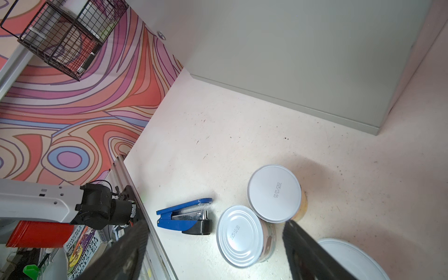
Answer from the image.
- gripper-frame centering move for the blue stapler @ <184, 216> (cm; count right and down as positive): [-6.2, 20.1]
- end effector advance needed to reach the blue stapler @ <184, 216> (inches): 6.7
